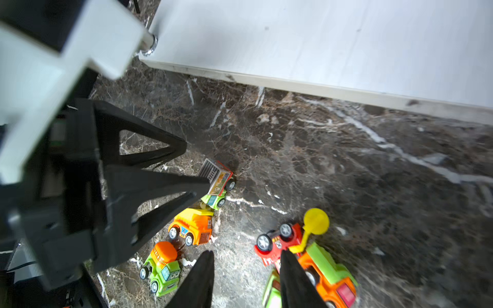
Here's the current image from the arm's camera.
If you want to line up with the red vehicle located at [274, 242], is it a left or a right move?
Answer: right
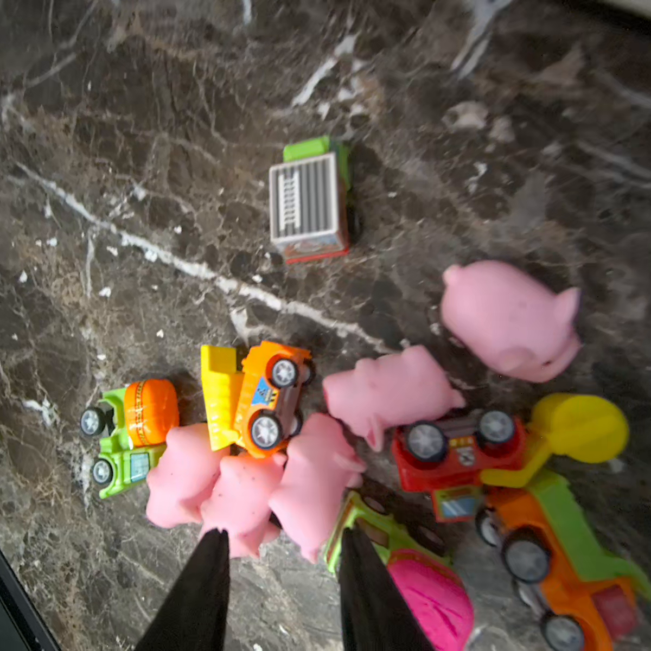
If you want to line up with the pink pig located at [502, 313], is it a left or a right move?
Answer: right
